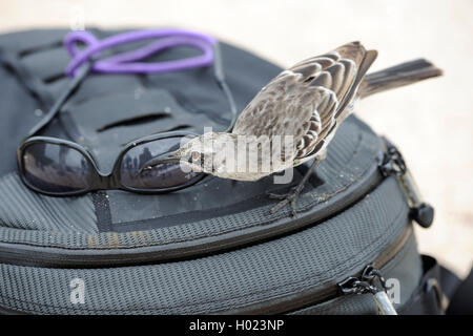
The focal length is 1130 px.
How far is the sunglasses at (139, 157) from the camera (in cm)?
80.7
